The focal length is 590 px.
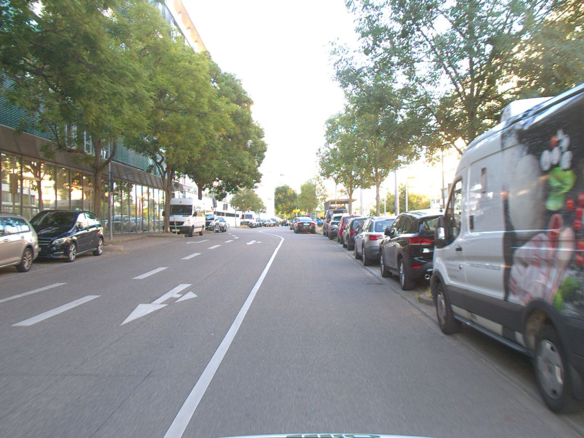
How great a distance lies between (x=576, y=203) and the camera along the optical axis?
4.18 m

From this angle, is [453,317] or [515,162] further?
[453,317]

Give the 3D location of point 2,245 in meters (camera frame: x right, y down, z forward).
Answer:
(-6.92, 0.61, 14.18)

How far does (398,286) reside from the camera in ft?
42.5

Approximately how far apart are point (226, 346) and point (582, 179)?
4528 millimetres

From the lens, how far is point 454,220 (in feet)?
25.4

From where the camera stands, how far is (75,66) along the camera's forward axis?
1455 centimetres

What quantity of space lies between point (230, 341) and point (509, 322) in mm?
3435

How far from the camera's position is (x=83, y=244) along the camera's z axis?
63.7ft

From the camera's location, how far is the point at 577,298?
167 inches

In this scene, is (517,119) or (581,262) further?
(517,119)

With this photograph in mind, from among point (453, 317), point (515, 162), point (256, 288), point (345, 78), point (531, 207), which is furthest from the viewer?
point (256, 288)

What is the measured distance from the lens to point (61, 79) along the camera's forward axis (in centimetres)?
1490

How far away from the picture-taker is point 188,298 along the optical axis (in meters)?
11.1

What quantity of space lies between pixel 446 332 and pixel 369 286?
5228 mm

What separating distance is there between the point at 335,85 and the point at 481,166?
20.3 feet

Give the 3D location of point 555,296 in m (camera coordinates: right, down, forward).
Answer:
(2.06, 0.57, 4.57)

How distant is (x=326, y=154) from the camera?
35.2m

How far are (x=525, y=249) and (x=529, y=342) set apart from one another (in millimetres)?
847

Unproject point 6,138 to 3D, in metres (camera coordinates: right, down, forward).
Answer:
(-10.53, -2.84, 21.88)

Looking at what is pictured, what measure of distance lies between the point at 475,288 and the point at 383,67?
4663 mm

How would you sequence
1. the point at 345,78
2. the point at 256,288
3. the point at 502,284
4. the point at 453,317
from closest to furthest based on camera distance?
the point at 502,284, the point at 453,317, the point at 345,78, the point at 256,288
